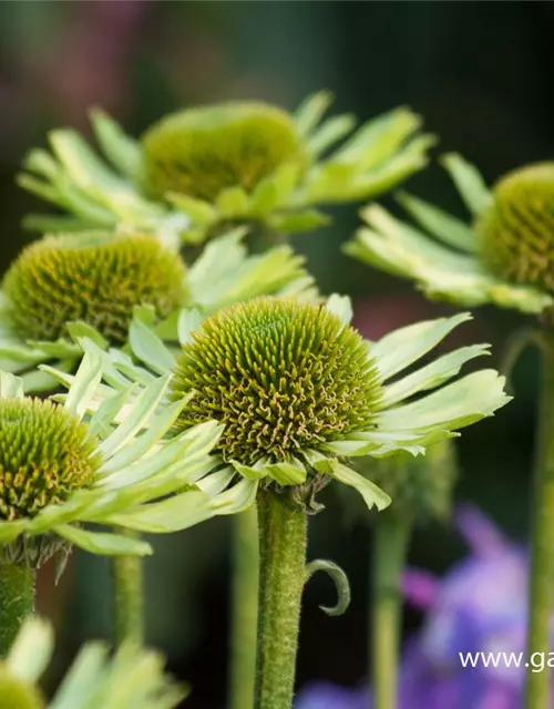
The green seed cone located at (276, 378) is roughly 3.4 centimeters across.
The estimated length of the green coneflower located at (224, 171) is 9.5 centimeters.
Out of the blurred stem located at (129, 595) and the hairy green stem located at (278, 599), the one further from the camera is the blurred stem.
